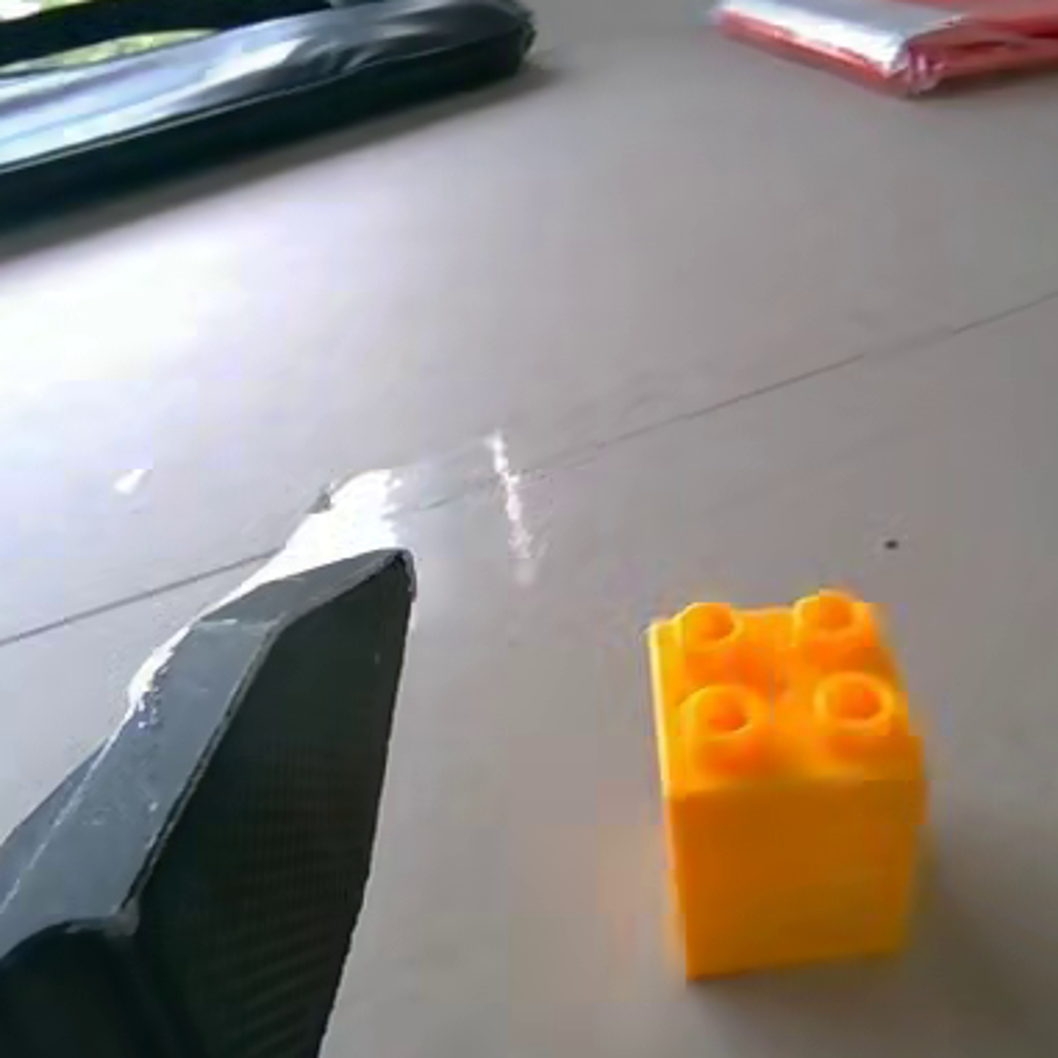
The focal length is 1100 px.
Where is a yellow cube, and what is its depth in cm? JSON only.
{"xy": [792, 781], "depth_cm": 12.2}
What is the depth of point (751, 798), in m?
0.122
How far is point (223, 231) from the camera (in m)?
0.407
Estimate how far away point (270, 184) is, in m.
0.453
